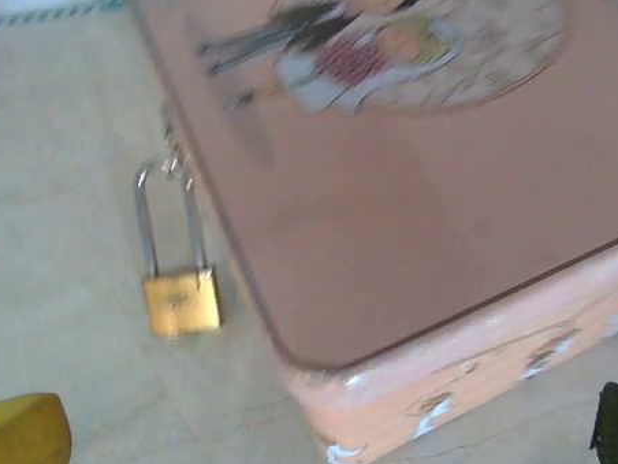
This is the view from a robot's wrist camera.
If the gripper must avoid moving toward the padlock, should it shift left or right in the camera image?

right

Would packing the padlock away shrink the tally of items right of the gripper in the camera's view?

no

